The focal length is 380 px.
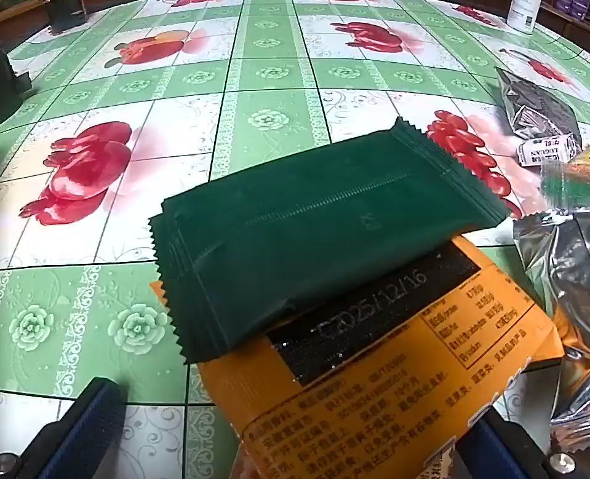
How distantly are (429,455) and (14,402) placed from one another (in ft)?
0.448

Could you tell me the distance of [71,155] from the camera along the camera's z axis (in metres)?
0.194

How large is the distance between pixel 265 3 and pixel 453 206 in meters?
0.427

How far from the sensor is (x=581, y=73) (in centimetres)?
36.5

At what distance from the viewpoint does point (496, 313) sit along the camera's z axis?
0.285 ft

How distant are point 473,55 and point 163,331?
0.379m

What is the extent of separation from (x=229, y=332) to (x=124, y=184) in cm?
13.2

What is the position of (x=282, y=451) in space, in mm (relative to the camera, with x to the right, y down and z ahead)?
(-2, 41, 65)

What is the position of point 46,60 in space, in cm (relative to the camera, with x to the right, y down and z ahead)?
(-27.5, -20.9, 32.3)

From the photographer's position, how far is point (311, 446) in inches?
2.57

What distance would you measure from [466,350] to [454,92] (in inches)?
9.32

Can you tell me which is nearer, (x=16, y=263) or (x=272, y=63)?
(x=16, y=263)

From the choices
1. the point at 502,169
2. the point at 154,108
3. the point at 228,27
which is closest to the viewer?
the point at 502,169

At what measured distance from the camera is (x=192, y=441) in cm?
10.0

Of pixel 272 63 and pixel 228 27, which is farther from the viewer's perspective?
pixel 228 27

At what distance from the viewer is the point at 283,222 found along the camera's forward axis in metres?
0.091

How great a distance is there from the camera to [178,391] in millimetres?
110

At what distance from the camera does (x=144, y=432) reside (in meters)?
0.100

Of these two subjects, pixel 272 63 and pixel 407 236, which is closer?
pixel 407 236

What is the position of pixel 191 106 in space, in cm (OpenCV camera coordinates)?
(-6.5, -8.6, 22.5)

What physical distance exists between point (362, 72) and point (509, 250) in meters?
0.177

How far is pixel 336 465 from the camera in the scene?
6.3 centimetres

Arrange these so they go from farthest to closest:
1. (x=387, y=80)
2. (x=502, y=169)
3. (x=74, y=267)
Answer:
(x=387, y=80) → (x=502, y=169) → (x=74, y=267)
